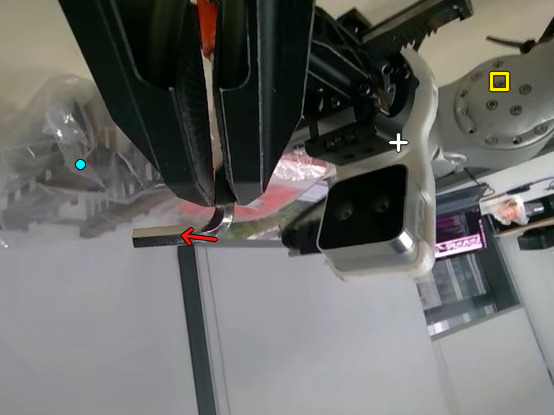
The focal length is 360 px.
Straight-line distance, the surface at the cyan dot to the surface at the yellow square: 36.0 centimetres.
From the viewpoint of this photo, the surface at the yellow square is 20.2 centimetres away.
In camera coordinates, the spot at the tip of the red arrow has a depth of 9.7 centimetres.
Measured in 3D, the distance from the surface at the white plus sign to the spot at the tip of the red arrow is 11.3 centimetres.
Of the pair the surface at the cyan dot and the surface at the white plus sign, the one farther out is the surface at the cyan dot.
